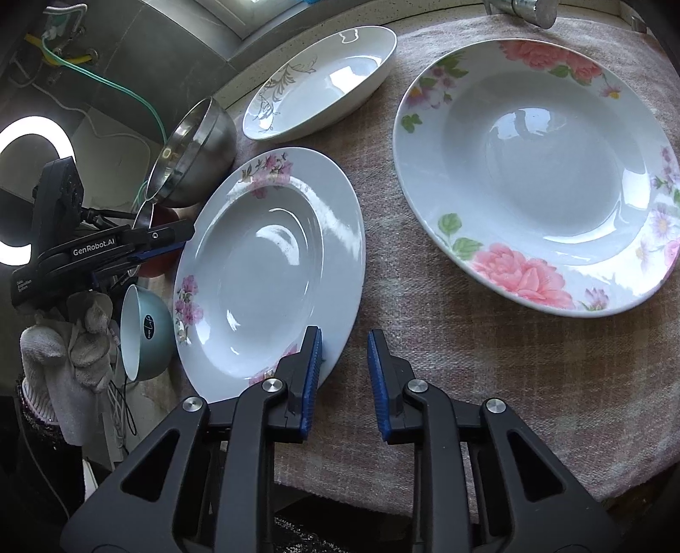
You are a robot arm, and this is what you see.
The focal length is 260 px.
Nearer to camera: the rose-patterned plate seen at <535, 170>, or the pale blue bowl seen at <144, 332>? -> rose-patterned plate
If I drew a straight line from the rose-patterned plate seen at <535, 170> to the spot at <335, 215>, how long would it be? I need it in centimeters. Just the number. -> 12.5
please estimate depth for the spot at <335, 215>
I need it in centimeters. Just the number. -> 14.7
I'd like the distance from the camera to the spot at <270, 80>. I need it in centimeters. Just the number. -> 25.9
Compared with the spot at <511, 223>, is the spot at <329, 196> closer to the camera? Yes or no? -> no
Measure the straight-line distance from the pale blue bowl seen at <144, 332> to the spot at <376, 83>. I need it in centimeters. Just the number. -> 30.2
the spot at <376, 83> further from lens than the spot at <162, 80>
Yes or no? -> no
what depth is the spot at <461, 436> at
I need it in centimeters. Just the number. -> 6.2
